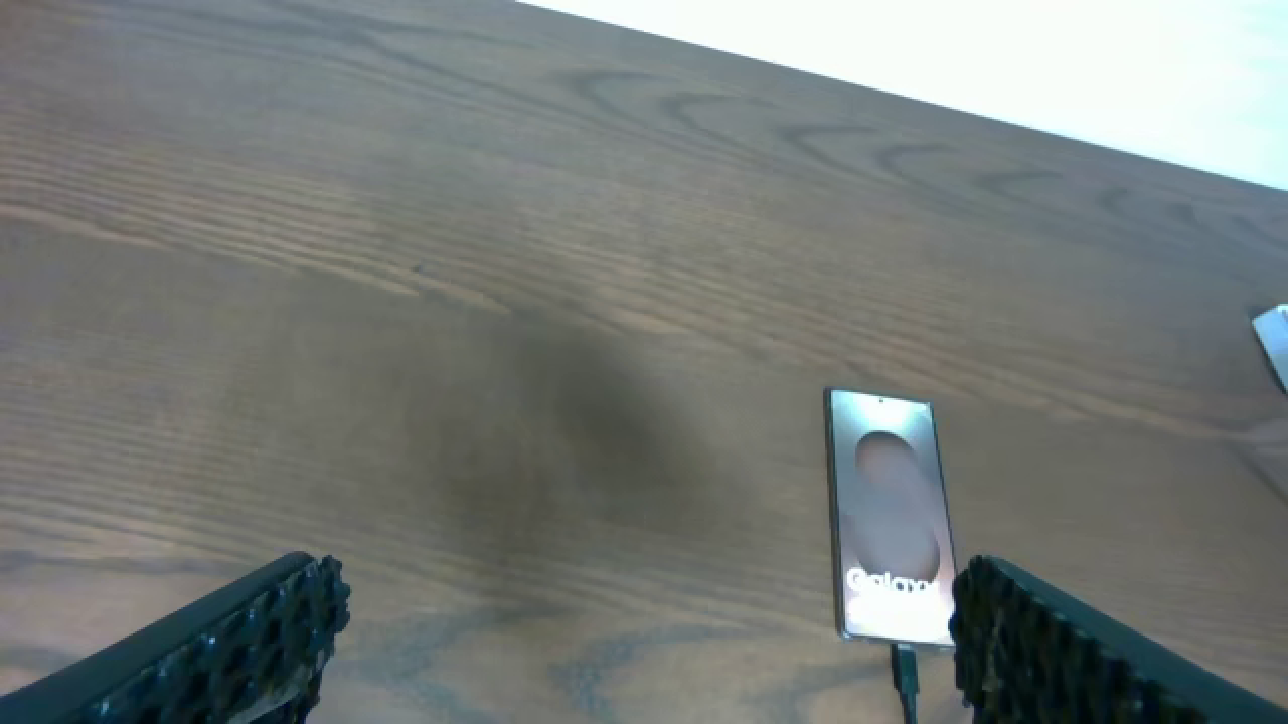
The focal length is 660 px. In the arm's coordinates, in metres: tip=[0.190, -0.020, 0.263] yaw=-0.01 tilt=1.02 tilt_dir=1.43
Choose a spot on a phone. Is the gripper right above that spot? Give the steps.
Phone: at (892, 533)
Spot straight below the gripper: (530, 711)
Offset right in the picture ≈ 0.211 m
Offset up in the picture ≈ 0.101 m
Picture right, in the arm's axes = (cos(yaw), sin(yaw)) = (cos(-0.01), sin(-0.01)) = (1.000, -0.010)
Picture up, in the arm's axes = (-sin(yaw), cos(yaw)) = (0.010, 1.000)
Move = offset right · picture right + offset up · picture up = 0.211 · (1.000, -0.010) + 0.101 · (0.010, 1.000) = (0.212, 0.099) m
Target = tip + move = (0.190, -0.020) + (0.212, 0.099) = (0.402, 0.079) m
Length of the move = √(0.212² + 0.099²) = 0.234 m
Lined up (within 0.02 m)? 0.234 ≥ 0.02, so no
